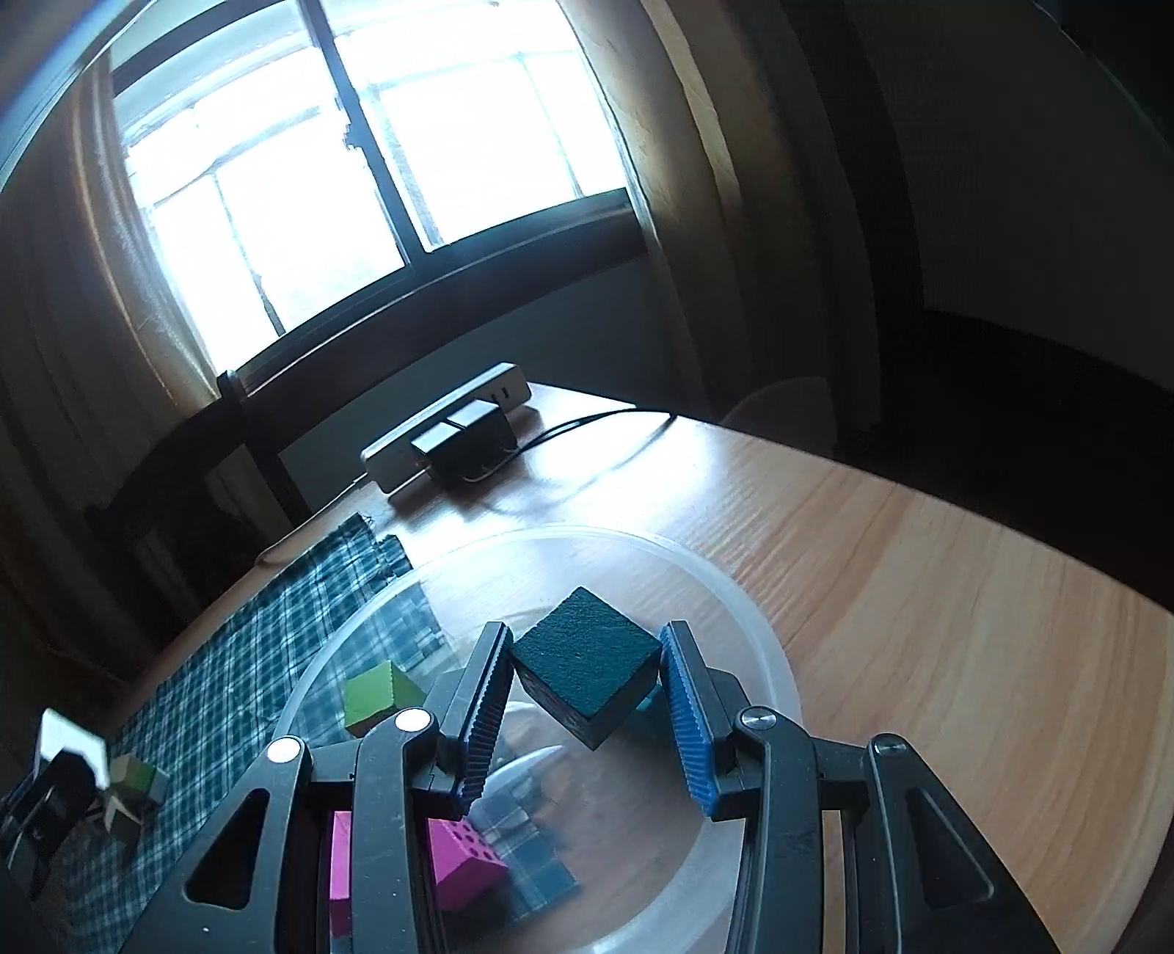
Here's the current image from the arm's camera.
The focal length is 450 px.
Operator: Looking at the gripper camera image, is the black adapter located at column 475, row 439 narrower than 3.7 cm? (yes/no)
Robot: no
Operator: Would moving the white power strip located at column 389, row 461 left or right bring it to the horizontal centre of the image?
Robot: right
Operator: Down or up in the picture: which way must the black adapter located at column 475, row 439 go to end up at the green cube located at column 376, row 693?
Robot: down
